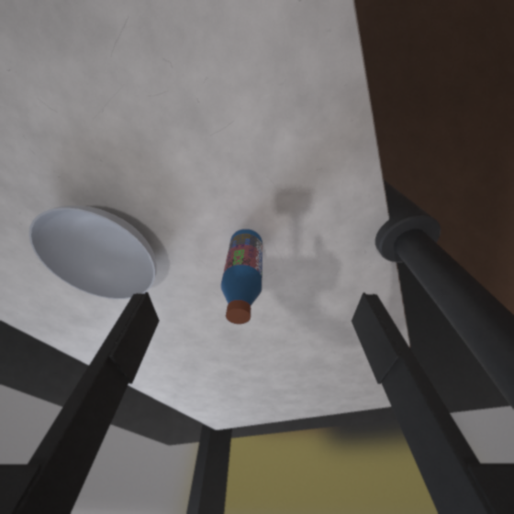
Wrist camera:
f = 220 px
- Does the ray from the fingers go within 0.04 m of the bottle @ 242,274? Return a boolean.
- False
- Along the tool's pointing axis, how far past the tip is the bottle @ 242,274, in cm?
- 13.2 cm.
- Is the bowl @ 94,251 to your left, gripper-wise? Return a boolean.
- True
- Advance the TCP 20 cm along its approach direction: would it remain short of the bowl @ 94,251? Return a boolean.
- True
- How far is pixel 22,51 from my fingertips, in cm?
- 37.3 cm.
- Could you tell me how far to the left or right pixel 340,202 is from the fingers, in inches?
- Right by 5.0 in.
